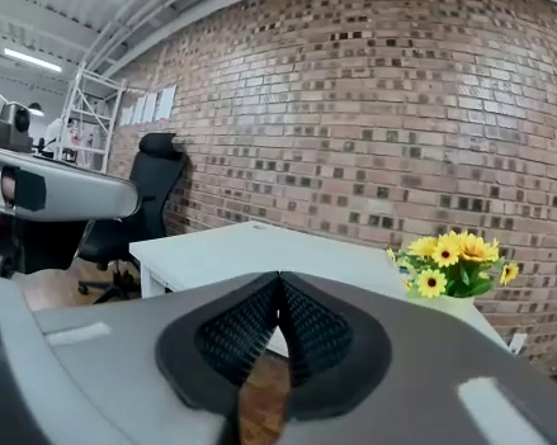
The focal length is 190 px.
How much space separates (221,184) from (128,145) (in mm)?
1364

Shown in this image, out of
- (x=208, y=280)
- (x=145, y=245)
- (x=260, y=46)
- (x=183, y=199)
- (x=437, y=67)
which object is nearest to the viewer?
(x=208, y=280)

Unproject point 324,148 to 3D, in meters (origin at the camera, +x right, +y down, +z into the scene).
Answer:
(0.197, -0.309, 0.765)

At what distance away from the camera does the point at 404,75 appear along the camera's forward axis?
0.558 m

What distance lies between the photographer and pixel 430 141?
574mm

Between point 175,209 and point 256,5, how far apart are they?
151.8 cm

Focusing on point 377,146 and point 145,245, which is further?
point 377,146

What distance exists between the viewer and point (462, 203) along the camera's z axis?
0.559 meters

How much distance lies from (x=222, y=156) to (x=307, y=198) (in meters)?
0.538

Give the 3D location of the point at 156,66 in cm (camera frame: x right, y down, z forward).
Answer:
(-120.9, -142.1, 127.9)

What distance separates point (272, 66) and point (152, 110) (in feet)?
3.840

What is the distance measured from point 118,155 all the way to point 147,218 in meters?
1.302

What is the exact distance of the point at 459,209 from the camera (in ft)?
1.859

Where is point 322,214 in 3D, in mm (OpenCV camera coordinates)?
(187, -29, 808)

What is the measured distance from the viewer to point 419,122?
57.8 cm

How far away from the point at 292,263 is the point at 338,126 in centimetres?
59.0

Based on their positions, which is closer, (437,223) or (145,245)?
(145,245)

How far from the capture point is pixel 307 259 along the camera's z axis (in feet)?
1.856

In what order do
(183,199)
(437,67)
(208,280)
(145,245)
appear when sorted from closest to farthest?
(208,280)
(145,245)
(437,67)
(183,199)

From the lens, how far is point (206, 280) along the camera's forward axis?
362 mm

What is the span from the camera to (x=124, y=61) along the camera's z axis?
1668 mm

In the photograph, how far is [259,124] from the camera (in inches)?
34.65

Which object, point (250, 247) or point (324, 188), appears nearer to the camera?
point (250, 247)
